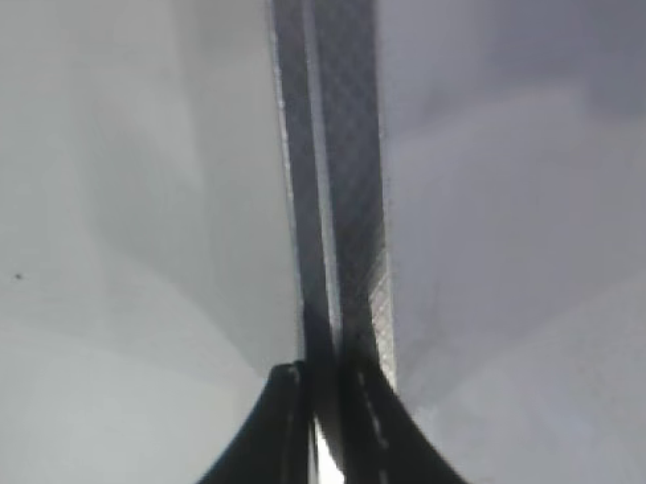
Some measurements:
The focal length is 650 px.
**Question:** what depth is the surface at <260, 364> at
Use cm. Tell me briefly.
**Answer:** Estimated at 12.9 cm.

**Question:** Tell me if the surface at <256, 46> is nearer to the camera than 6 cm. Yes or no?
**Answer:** no

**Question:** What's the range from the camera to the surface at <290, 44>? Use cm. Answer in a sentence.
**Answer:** That's 10.2 cm.

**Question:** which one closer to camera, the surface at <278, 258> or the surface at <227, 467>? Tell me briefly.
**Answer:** Looks like the surface at <227, 467>.

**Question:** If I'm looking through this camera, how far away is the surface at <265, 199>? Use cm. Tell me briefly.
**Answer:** Around 11.4 cm.

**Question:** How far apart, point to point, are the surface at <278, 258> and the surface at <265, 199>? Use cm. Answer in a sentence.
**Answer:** I get 1.1 cm.

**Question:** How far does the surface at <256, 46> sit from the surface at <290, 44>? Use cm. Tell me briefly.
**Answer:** Straight line: 0.6 cm.

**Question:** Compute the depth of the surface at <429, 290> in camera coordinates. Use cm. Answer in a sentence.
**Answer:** The depth is 11.4 cm.

